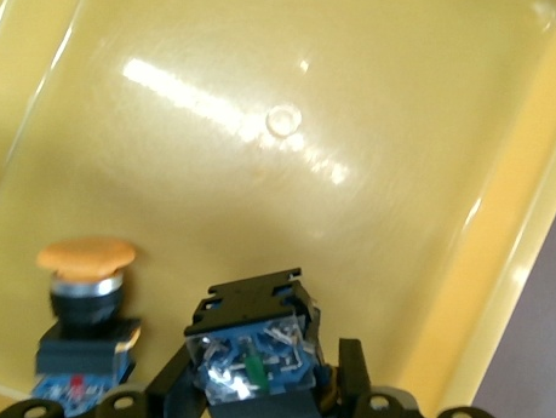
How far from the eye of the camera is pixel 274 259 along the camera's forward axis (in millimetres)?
233

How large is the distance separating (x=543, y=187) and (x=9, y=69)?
243 mm

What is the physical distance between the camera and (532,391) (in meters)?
0.25

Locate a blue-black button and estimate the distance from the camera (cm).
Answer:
(257, 360), 13.3 cm

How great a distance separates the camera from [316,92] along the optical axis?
0.23 meters

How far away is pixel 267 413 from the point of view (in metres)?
0.14

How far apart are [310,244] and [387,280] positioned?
1.73 inches

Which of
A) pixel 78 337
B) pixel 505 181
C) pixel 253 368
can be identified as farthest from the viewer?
pixel 505 181

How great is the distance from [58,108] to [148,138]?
4.2cm

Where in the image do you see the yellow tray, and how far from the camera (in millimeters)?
(497,204), 227 millimeters

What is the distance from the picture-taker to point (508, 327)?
246 mm

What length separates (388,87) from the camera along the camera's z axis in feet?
0.75

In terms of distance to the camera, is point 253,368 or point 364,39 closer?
point 253,368

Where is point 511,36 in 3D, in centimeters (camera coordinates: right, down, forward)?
(12.0, -8.8, 22.9)

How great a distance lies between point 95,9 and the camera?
0.710 ft

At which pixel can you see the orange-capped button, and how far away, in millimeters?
(85, 290), 201 millimeters

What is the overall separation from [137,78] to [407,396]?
0.585 feet

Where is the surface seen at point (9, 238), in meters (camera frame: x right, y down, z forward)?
(-0.125, 0.013, 0.225)

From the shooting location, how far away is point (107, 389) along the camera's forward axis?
0.21 metres

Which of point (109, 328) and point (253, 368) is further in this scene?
point (109, 328)
